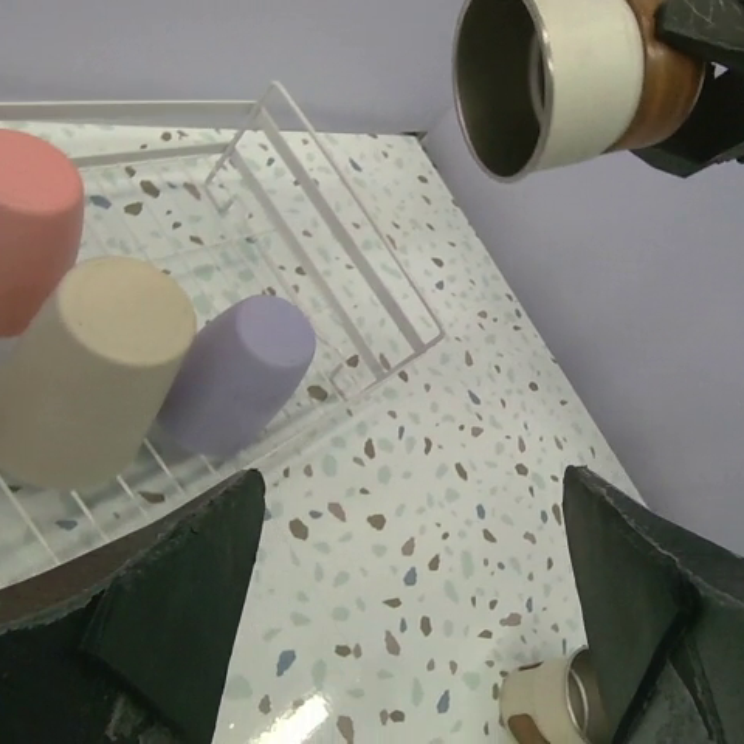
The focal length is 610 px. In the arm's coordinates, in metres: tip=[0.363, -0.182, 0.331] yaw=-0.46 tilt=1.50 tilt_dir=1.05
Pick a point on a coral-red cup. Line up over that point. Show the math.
Coral-red cup: at (13, 189)
Spot straight below the gripper: (88, 676)
Error right in the image ≈ -0.129 m
Error up in the image ≈ 0.178 m
Image right, in the arm's axes = (cos(yaw), sin(yaw)) = (cos(-0.46), sin(-0.46)) = (0.896, -0.444)
Image up, in the arm's axes = (-sin(yaw), cos(yaw)) = (0.444, 0.896)
Move = error right · image right + error up · image up = -0.129 · (0.896, -0.444) + 0.178 · (0.444, 0.896) = (-0.037, 0.217) m
Goal = tip + move = (0.363, -0.182) + (-0.037, 0.217) = (0.326, 0.035) m
Distance to move = √((-0.037)² + 0.217²) = 0.220 m
Lined up before the move (within 0.02 m)? 0.220 ≥ 0.02, so no
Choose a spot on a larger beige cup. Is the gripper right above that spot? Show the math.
Larger beige cup: at (68, 409)
Spot straight below the gripper: (88, 676)
Error right in the image ≈ -0.068 m
Error up in the image ≈ 0.089 m
Image right, in the arm's axes = (cos(yaw), sin(yaw)) = (cos(-0.46), sin(-0.46)) = (0.896, -0.444)
Image up, in the arm's axes = (-sin(yaw), cos(yaw)) = (0.444, 0.896)
Move = error right · image right + error up · image up = -0.068 · (0.896, -0.444) + 0.089 · (0.444, 0.896) = (-0.021, 0.110) m
Goal = tip + move = (0.363, -0.182) + (-0.021, 0.110) = (0.342, -0.072) m
Distance to move = √((-0.021)² + 0.110²) = 0.112 m
Lined up (within 0.02 m)? 0.112 ≥ 0.02, so no
